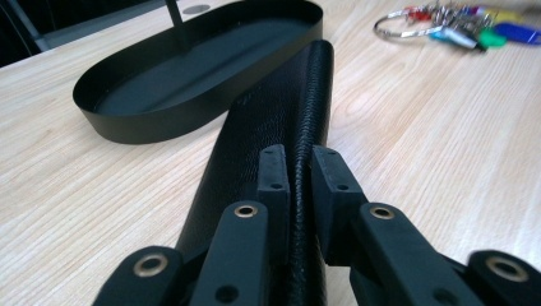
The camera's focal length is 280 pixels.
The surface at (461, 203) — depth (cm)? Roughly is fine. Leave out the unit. 16
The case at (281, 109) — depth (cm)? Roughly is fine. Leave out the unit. 18
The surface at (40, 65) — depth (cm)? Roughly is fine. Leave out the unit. 39
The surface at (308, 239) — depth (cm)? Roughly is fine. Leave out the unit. 9
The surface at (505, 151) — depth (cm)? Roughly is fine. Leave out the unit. 19
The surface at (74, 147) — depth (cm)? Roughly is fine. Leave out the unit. 24
